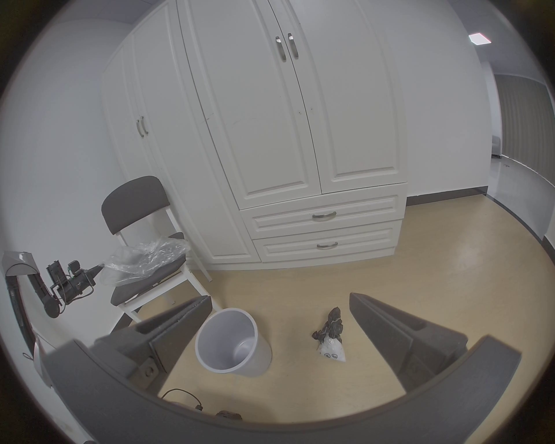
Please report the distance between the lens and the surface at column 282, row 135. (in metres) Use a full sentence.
The depth of the surface at column 282, row 135 is 0.525 m.
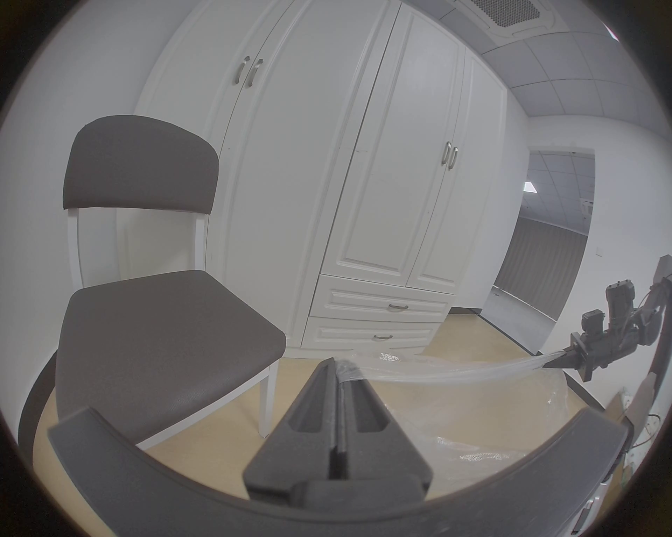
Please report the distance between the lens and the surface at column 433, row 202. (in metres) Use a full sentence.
The depth of the surface at column 433, row 202 is 0.667 m.
